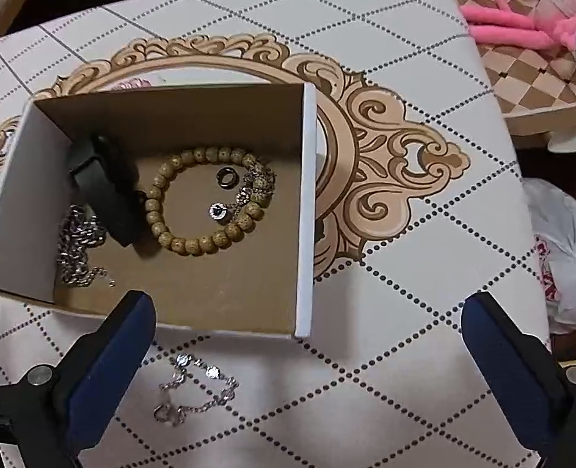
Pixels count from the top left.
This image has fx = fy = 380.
Estimate the real-world distance between the spot at pixel <459, 273> and the spot at pixel <392, 138>. Roughly is fine. Spell it out.
=> Ten centimetres.
Judge whether the spot at pixel <208, 351> lies more than 13 centimetres away from the camera. (yes/no)
=> Yes.
Could you check if the spot at pixel <392, 138> is closer to the camera than 20 centimetres? (yes/no)
=> No.
How much depth separates the spot at pixel <56, 146> from the spot at pixel <546, 153>? Roughly is fine. Spell it out.
=> Forty-two centimetres.
Depth estimate for the spot at pixel <82, 65>, please. Roughly is fine. Spell it out.
=> Twenty-eight centimetres.
What's the depth of the spot at pixel <459, 273> in this frame? Roughly is fine. Spell it out.
=> Twenty-one centimetres.
Quick one: depth of the spot at pixel <366, 367>? Roughly is fine. Spell it out.
=> Twenty centimetres.
